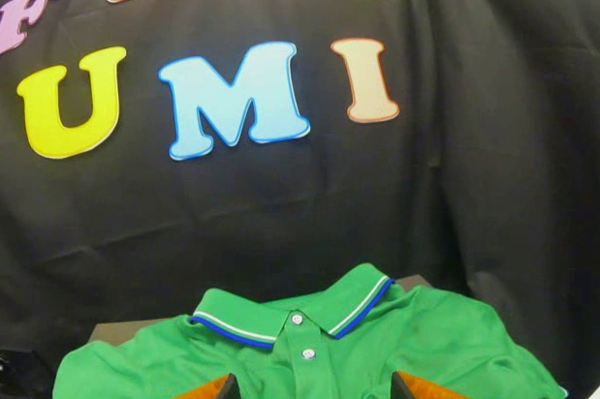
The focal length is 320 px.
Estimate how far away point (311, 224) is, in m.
0.820
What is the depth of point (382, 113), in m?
0.788
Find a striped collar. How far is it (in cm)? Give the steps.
Location: (244, 320)
Edges: (202, 325), (382, 295)
Apparent size = sqrt((382 - 202)^2 + (325 - 295)^2) = 182 px
Physical size: about 14.4 cm
Depth = focal length * physical size / apparent size = 320 * 14.4 / 182 = 25.3 cm
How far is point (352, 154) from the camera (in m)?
0.798
